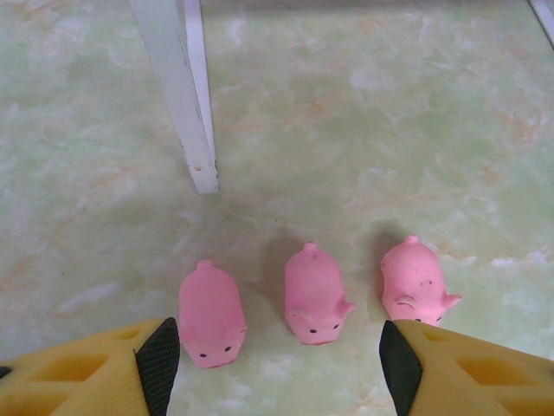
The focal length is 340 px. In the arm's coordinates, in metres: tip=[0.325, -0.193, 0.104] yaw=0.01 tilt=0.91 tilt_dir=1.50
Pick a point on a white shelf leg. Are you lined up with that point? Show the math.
White shelf leg: at (160, 25)
Where the gripper would land if lowered vertically: (264, 330)
Offset right in the picture ≈ -0.038 m
Offset up in the picture ≈ 0.073 m
Picture right, in the arm's axes = (cos(yaw), sin(yaw)) = (cos(0.01), sin(0.01)) = (1.000, 0.010)
Picture up, in the arm's axes = (-sin(yaw), cos(yaw)) = (-0.010, 1.000)
Move = offset right * picture right + offset up * picture up = -0.038 * (1.000, 0.010) + 0.073 * (-0.010, 1.000) = (-0.039, 0.073) m
New position = tip + move = (0.325, -0.193) + (-0.039, 0.073) = (0.286, -0.120) m
Length of the move = sqrt((-0.039)^2 + 0.073^2) = 0.083 m
Lined up (within 0.02 m)? 0.083 >= 0.02, so no
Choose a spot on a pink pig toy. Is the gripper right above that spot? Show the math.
Pink pig toy: at (212, 328)
Where the gripper would land if lowered vertically: (264, 330)
Offset right in the picture ≈ -0.025 m
Offset up in the picture ≈ -0.002 m
Picture right, in the arm's axes = (cos(yaw), sin(yaw)) = (cos(0.01), sin(0.01)) = (1.000, 0.010)
Picture up, in the arm's axes = (-sin(yaw), cos(yaw)) = (-0.010, 1.000)
Move = offset right * picture right + offset up * picture up = -0.025 * (1.000, 0.010) + (-0.002) * (-0.010, 1.000) = (-0.025, -0.002) m
New position = tip + move = (0.325, -0.193) + (-0.025, -0.002) = (0.300, -0.195) m
Length of the move = sqrt((-0.025)^2 + (-0.002)^2) = 0.025 m
Lined up (within 0.02 m)? 0.025 >= 0.02, so no
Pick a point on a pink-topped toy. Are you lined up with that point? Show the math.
Pink-topped toy: at (414, 294)
Where the gripper would land if lowered vertically: (264, 330)
Offset right in the picture ≈ 0.071 m
Offset up in the picture ≈ 0.016 m
Picture right, in the arm's axes = (cos(yaw), sin(yaw)) = (cos(0.01), sin(0.01)) = (1.000, 0.010)
Picture up, in the arm's axes = (-sin(yaw), cos(yaw)) = (-0.010, 1.000)
Move = offset right * picture right + offset up * picture up = 0.071 * (1.000, 0.010) + 0.016 * (-0.010, 1.000) = (0.071, 0.017) m
New position = tip + move = (0.325, -0.193) + (0.071, 0.017) = (0.396, -0.176) m
Length of the move = sqrt(0.071^2 + 0.017^2) = 0.073 m
Lined up (within 0.02 m)? 0.073 >= 0.02, so no
